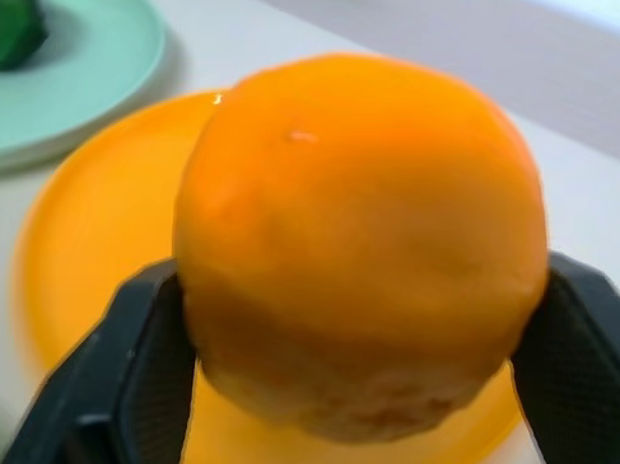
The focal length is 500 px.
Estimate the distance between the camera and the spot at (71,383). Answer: 6.1 centimetres
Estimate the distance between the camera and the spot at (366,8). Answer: 40.0 centimetres
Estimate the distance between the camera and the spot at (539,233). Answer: 7.7 centimetres
